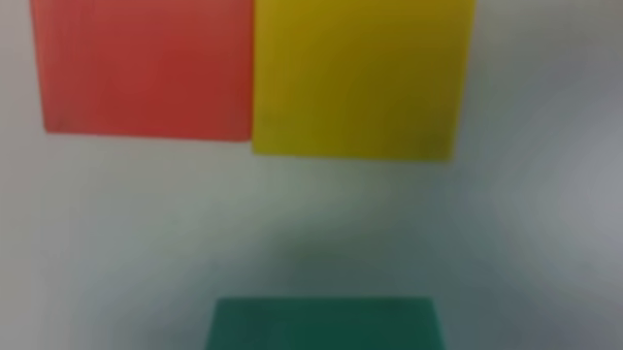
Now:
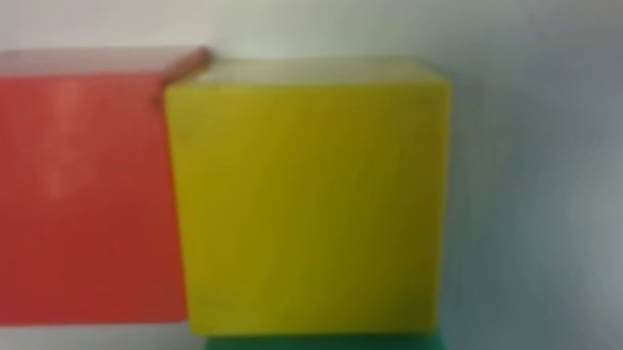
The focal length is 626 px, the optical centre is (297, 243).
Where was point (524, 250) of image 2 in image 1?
[511, 135]
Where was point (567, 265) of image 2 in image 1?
[545, 152]
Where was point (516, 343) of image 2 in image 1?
[495, 219]
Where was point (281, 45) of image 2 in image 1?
out of view
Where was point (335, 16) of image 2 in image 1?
out of view
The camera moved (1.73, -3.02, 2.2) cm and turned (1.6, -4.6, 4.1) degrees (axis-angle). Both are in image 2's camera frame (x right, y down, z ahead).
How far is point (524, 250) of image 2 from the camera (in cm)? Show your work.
In image 1: (511, 135)
Lens distortion: small
With the camera's turn undone = (511, 135) rotated by (-1.6, 4.6, -4.1) degrees = (560, 133)
Parallax in y = 133 - 250 = -117 px
Pixels from centre = 133 - 243 = -110 px
Depth = (focal length * move down - pixels from centre * move ahead) / parallax = (626 * (-3.02) - (-110) * 2.2) / (-117) = (-1890.52 - (-242)) / (-117) = -1648.52 / (-117) = 14.1 cm
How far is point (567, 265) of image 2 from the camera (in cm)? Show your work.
In image 1: (545, 152)
Lens distortion: small
With the camera's turn undone = (545, 152) rotated by (-1.6, 4.6, -4.1) degrees = (597, 147)
Parallax in y = 147 - 265 = -118 px
Pixels from centre = 147 - 243 = -96 px
Depth = (focal length * move down - pixels from centre * move ahead) / parallax = (626 * (-3.02) - (-96) * 2.2) / (-118) = (-1890.52 - (-211.2)) / (-118) = -1679.32 / (-118) = 14.2 cm
